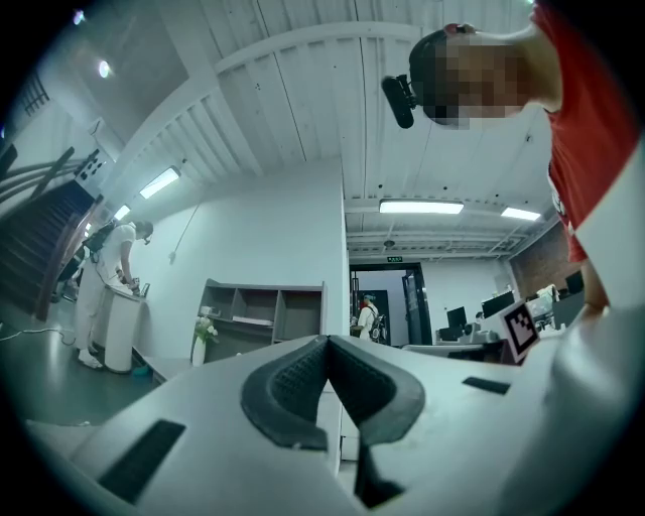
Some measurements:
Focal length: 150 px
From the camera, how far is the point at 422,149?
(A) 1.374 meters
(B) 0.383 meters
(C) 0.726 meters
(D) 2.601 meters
A
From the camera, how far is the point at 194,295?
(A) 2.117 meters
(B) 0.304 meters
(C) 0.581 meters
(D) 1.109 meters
D
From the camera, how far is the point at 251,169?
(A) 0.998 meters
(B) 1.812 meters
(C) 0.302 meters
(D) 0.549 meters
B
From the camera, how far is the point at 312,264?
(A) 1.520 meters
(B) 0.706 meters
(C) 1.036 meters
C
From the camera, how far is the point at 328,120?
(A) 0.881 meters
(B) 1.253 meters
B
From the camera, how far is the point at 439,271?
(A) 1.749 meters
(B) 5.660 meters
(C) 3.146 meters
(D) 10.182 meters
C
